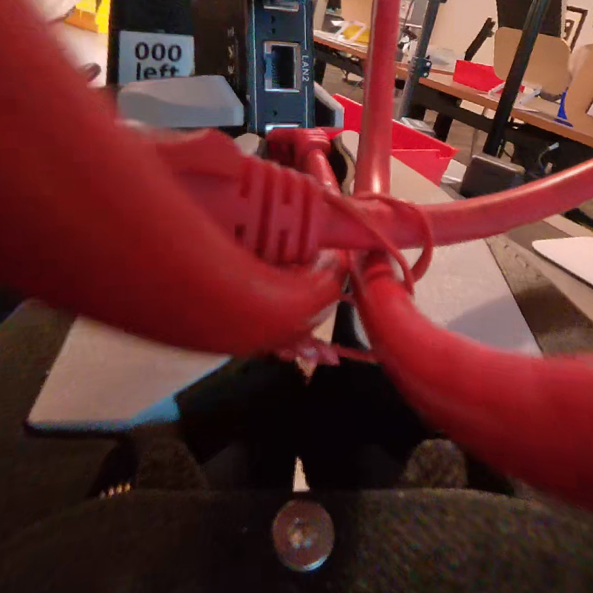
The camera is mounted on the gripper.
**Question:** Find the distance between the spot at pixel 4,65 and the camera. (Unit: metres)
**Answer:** 0.033 m

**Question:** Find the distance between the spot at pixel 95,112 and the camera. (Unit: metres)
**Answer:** 0.037 m

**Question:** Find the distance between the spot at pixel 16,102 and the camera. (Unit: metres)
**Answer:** 0.034 m

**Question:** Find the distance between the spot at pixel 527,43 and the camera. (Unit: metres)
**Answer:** 1.557 m

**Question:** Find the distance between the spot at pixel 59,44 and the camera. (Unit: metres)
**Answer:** 0.036 m

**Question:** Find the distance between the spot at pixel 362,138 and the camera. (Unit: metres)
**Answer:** 0.102 m

